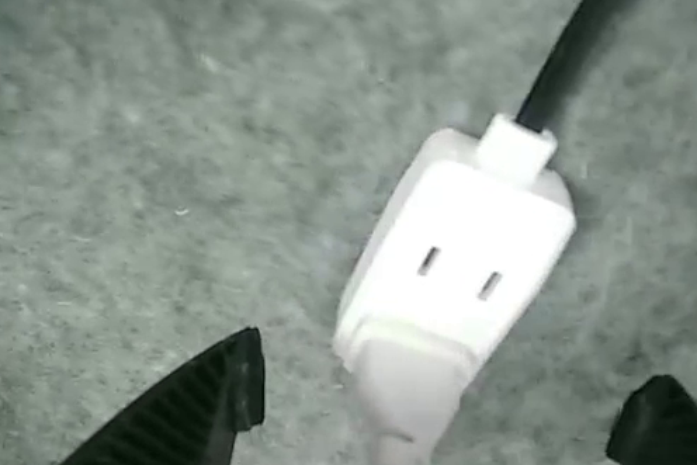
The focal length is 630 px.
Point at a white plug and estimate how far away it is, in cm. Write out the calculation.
Pixel: (475, 228)
Edges: (356, 267), (496, 345)
Span in pixels = √((496 − 356)² + (345 − 267)²) = 160 px
True span ≈ 3.0 cm
Depth = focal length × true span / span in pixels = 630 × 3.0 / 160 = 11.8 cm
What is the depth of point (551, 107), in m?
0.112
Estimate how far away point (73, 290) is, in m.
0.165
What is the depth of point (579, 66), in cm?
10.9
